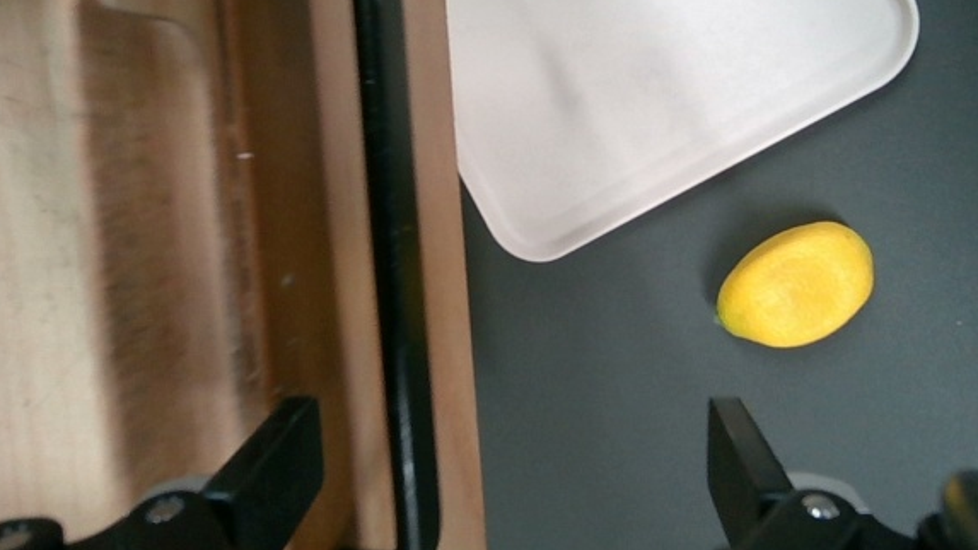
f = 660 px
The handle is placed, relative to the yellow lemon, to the left in this shot.
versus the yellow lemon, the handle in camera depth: closer
